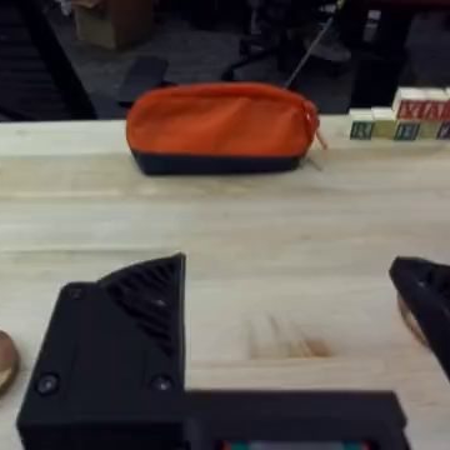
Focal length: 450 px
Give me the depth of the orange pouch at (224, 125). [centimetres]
~55.4cm
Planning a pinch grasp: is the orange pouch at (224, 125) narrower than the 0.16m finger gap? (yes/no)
yes
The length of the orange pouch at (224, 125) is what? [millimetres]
~239mm
